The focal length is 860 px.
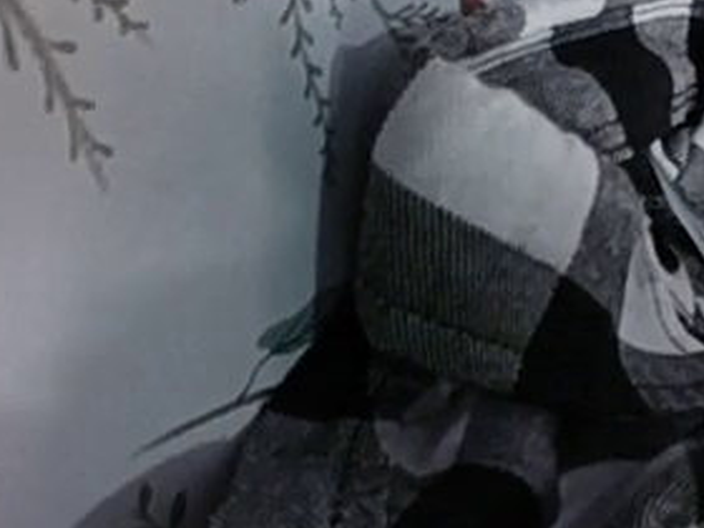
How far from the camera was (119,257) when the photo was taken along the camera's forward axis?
0.315 feet

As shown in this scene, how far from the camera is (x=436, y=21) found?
5.21 inches

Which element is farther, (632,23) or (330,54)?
(632,23)

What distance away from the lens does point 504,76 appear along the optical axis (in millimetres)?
129

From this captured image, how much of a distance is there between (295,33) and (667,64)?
0.360 feet

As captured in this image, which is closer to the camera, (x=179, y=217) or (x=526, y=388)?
(x=179, y=217)

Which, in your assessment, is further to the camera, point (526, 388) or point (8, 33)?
point (526, 388)

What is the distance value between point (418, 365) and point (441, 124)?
3.4cm

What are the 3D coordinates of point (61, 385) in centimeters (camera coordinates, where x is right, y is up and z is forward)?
(-3.3, -1.4, 9.3)

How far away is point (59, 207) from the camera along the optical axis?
0.089 meters

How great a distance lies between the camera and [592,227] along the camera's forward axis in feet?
0.404

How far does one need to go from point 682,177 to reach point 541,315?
0.286ft

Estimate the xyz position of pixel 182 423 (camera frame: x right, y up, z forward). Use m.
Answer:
(-0.022, -0.020, 0.108)

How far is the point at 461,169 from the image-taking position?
0.111 metres

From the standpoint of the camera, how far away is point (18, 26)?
0.265 ft

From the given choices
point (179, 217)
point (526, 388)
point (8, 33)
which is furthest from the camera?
point (526, 388)

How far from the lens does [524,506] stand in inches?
4.30

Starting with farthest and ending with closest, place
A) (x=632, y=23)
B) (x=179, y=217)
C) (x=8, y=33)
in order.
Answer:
(x=632, y=23)
(x=179, y=217)
(x=8, y=33)

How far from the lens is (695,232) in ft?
0.602

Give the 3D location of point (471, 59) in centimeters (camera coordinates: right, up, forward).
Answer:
(1.8, 3.1, 12.6)

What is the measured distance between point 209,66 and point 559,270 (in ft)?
0.185
